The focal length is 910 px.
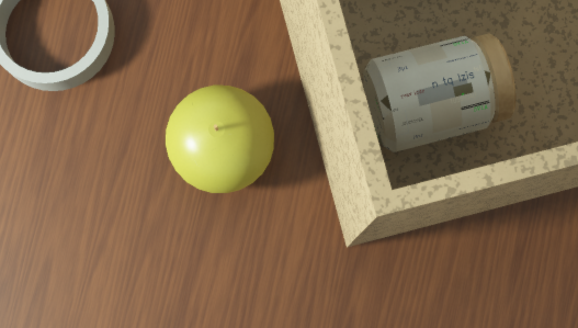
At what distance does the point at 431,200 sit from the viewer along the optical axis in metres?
0.457

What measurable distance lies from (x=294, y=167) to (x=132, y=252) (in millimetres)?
137

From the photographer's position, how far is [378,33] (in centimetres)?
69.6

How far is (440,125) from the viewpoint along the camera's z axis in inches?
24.75

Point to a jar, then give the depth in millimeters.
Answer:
(439, 91), 619 millimeters

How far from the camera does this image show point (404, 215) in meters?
0.498

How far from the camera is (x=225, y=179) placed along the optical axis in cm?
62.3

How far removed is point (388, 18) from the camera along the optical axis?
69.8 centimetres

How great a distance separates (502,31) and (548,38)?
3.6cm

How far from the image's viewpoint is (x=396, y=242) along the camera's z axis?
673 mm

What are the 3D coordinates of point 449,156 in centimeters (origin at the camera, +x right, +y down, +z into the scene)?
(12.0, -0.6, 68.1)

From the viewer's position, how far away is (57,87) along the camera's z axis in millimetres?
680

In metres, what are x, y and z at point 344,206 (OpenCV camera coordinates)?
(0.038, 0.029, 0.606)
